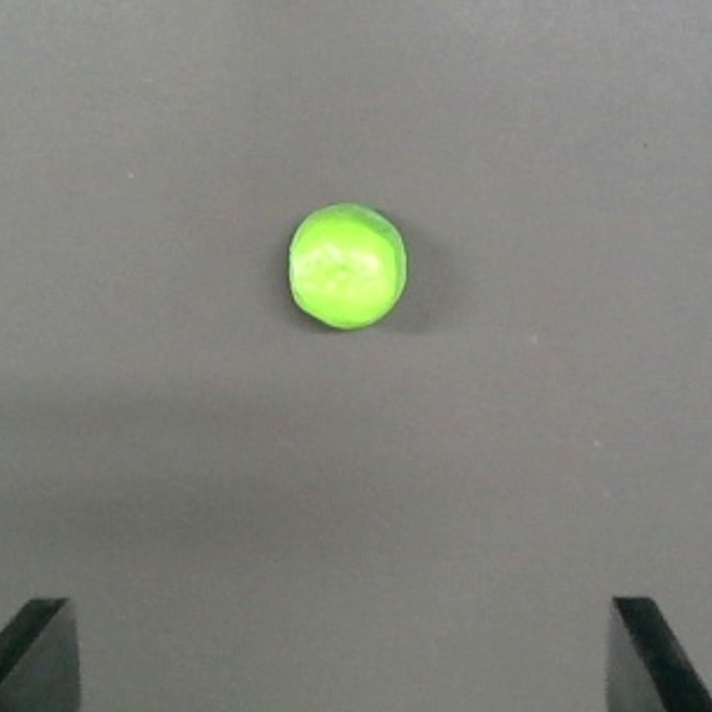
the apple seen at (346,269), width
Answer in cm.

7.4 cm.

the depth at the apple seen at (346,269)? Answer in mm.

543 mm.

